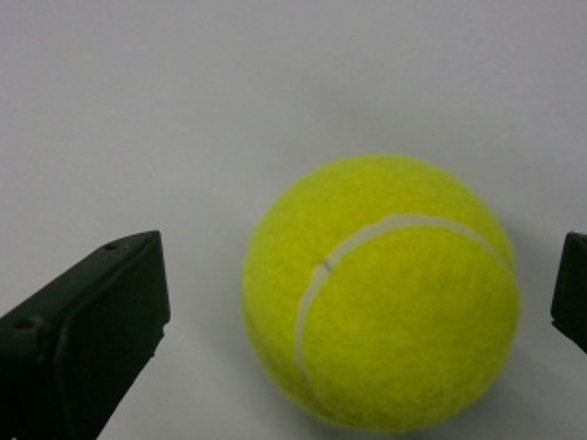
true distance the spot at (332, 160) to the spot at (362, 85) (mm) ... 37
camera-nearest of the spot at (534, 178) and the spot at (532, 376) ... spot at (532, 376)
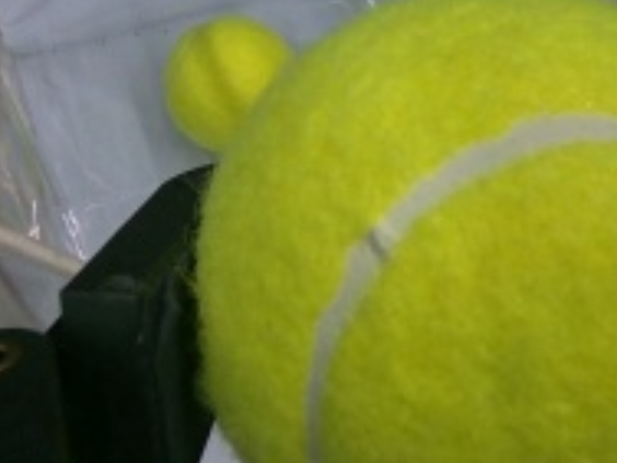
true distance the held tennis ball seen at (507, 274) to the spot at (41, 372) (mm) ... 42
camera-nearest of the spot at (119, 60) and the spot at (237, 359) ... spot at (237, 359)
